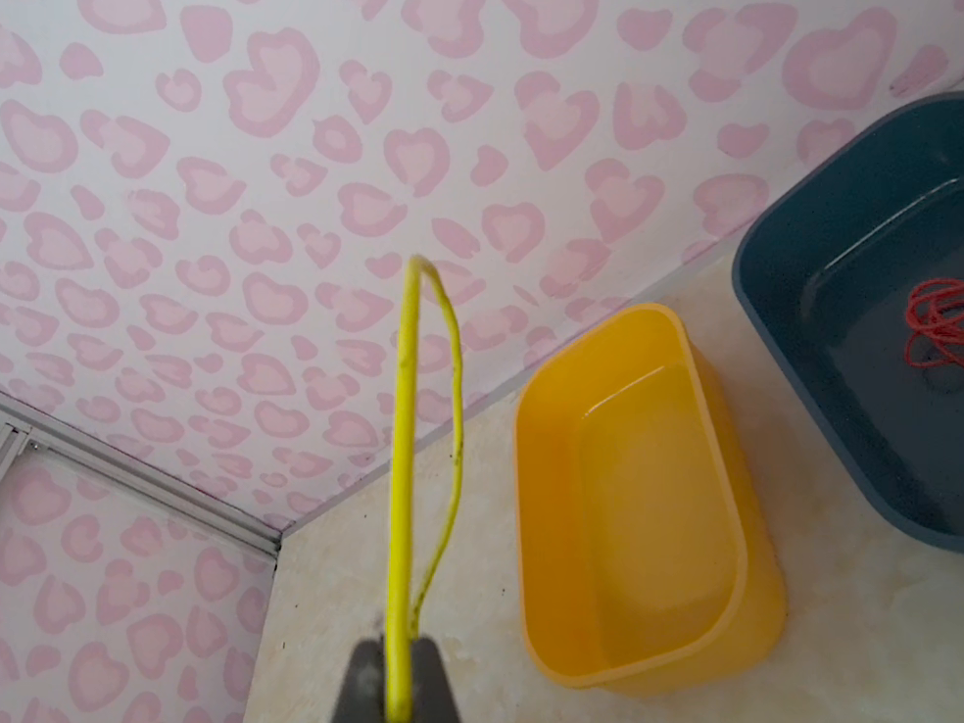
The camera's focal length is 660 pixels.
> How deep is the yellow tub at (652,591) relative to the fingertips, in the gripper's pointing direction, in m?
0.256
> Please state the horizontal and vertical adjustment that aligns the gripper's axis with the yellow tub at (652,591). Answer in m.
right by 0.184 and down by 0.280
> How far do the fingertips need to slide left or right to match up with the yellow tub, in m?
right by 0.184
